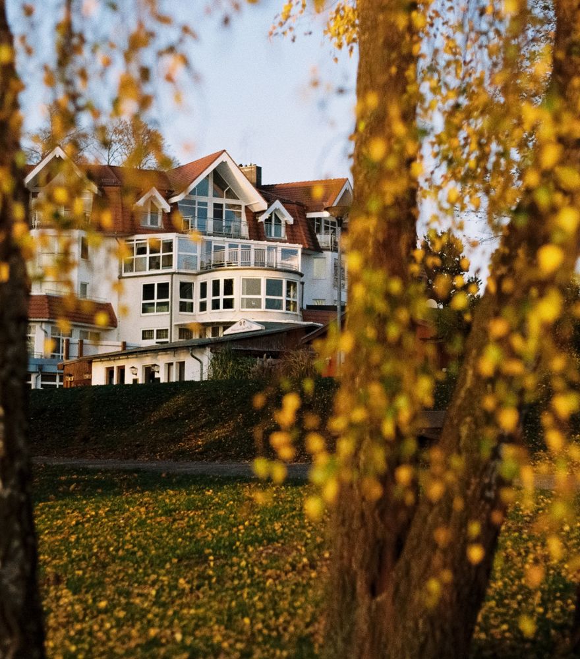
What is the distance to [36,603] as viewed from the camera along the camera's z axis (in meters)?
3.65

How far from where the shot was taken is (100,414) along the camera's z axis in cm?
2323

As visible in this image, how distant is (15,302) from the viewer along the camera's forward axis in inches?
140

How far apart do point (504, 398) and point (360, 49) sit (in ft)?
7.59

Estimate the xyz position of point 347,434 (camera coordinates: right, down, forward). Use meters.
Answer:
(0.23, 0.42, 3.57)

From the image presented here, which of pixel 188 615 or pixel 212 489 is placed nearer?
pixel 188 615

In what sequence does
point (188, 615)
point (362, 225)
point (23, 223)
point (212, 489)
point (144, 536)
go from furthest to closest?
point (212, 489), point (144, 536), point (188, 615), point (362, 225), point (23, 223)

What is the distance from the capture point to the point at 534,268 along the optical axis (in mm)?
3777

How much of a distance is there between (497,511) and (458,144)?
1.95 metres

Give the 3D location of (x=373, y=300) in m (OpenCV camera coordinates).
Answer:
(0.33, -0.11, 3.52)

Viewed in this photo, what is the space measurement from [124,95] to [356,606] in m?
2.65

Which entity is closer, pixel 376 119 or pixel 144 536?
pixel 376 119

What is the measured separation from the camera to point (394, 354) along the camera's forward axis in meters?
4.12

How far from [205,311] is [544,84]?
41.3 meters

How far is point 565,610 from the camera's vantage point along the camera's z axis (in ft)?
20.2

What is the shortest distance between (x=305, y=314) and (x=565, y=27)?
148 feet

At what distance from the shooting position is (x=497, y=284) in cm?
403

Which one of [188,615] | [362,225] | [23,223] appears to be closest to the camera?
[23,223]

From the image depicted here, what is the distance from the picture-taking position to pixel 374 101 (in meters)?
4.27

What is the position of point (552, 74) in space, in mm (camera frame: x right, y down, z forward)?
(1294, -1255, 4441)

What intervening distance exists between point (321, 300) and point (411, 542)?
49.1m

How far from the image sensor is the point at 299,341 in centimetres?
3544

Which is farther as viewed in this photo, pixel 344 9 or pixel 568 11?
pixel 344 9
